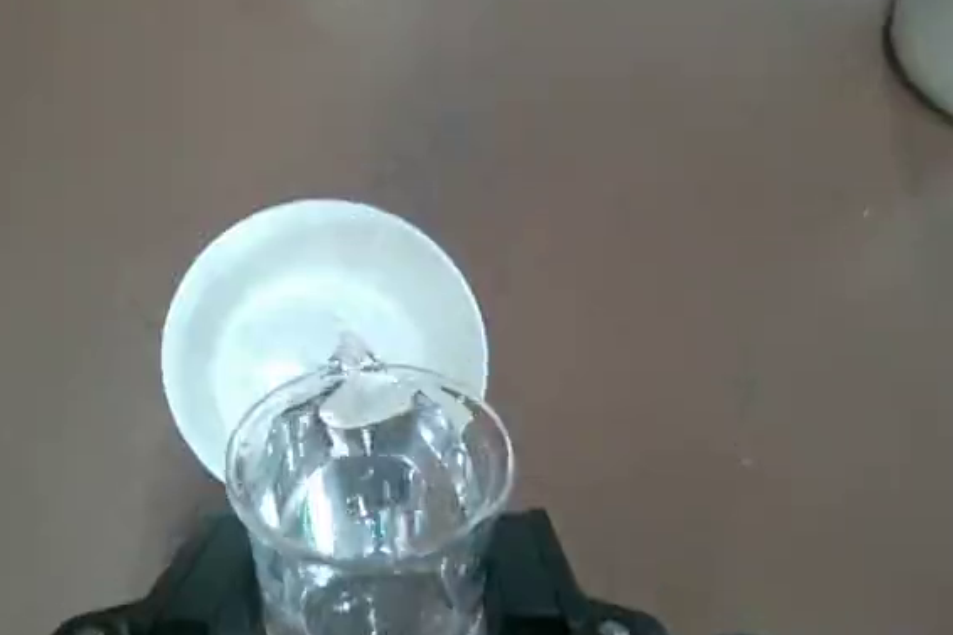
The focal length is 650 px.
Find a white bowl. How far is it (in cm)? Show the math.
Pixel: (266, 330)
Edges: (163, 371), (462, 274)
Span in pixels = sqrt((462 - 163)^2 + (371 - 274)^2) = 314 px
Physical span: about 11.7 cm
Depth = focal length * physical span / span in pixels = 650 * 11.7 / 314 = 24.2 cm
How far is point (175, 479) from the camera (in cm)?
25.9
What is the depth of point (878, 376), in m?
0.350
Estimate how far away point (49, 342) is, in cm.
26.2
